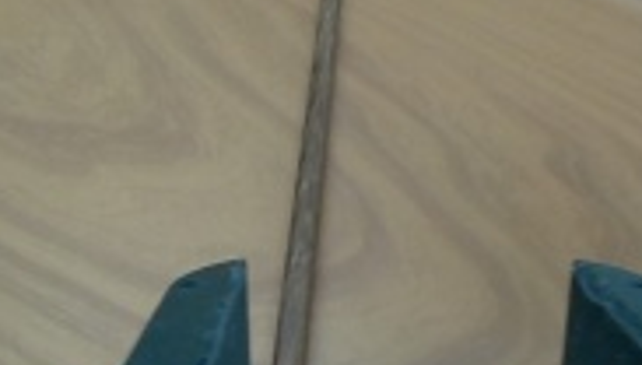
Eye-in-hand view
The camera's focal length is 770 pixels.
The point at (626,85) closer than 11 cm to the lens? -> No
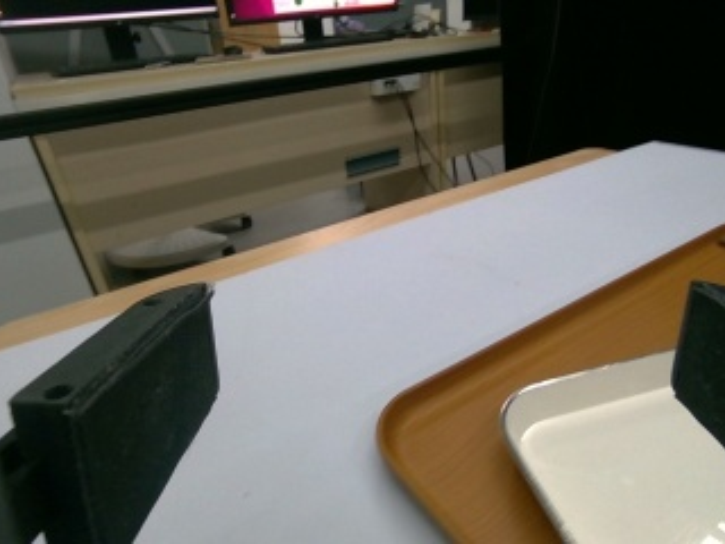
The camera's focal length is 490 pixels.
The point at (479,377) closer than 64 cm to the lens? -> Yes
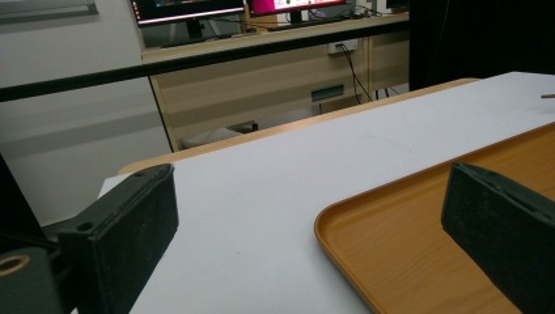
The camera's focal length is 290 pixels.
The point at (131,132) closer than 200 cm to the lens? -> Yes
